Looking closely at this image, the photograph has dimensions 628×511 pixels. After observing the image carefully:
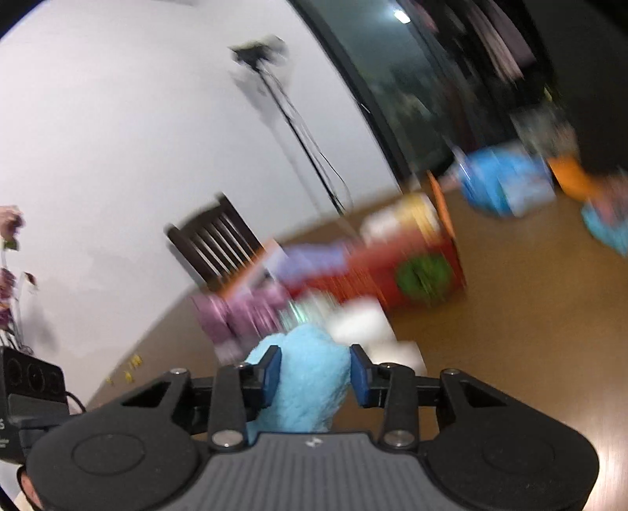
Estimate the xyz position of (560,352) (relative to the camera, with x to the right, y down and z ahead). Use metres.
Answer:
(0.180, 0.050, 0.153)

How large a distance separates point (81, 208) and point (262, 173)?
1.11 meters

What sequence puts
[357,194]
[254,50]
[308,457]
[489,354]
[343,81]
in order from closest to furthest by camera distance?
[308,457], [489,354], [254,50], [343,81], [357,194]

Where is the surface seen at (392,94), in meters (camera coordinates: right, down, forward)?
(0.504, -1.229, 1.560)

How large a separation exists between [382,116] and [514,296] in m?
1.79

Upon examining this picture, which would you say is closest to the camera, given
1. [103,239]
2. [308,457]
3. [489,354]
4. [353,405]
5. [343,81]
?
[308,457]

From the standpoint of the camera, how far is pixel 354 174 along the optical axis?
181.0cm

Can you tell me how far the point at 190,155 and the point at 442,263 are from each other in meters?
1.26

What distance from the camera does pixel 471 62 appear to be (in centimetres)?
207.4

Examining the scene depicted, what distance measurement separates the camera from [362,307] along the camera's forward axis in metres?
0.29

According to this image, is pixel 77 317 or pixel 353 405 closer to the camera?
pixel 353 405

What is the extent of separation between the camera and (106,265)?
0.75 metres

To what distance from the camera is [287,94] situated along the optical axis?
1.59 metres

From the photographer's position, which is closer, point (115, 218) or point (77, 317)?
point (77, 317)

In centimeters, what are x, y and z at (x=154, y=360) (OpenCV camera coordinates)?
(-36.3, 17.2, 57.0)

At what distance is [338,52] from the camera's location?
1.42 m

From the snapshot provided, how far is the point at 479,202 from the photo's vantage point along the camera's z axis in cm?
39.4

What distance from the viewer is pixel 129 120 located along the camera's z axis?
877 millimetres

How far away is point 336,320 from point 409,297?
0.262 feet

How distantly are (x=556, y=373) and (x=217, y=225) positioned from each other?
121.0 centimetres

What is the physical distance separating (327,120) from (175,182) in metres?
1.08

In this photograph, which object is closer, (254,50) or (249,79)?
(254,50)

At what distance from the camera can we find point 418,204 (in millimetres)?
381
